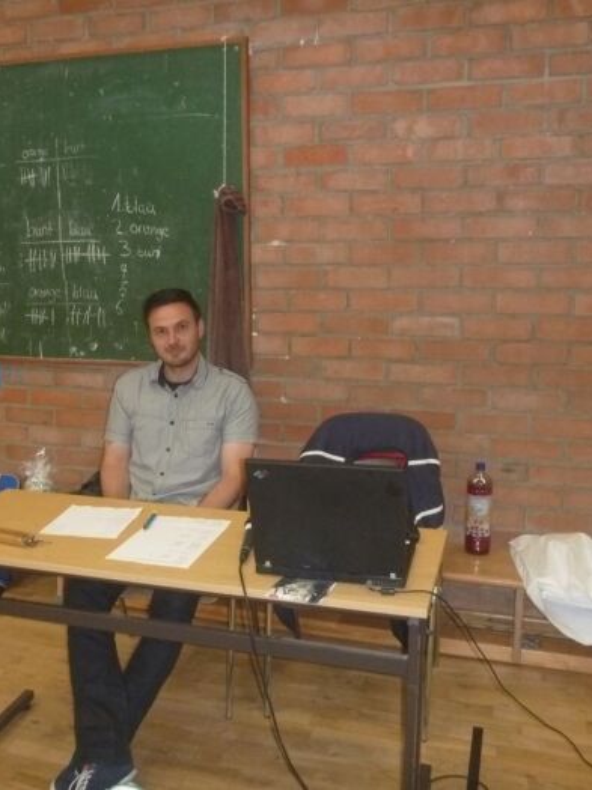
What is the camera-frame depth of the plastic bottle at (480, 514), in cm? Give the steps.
Edge pixels: (480, 460), (476, 555)
Real size across the view ~ 32.1 cm
Size in pixels = sqrt((480 - 476)**2 + (555 - 460)**2) = 95 px
Focal length ~ 850 px
Depth = focal length * real size / size in pixels = 850 * 32.1 / 95 = 287.2 cm
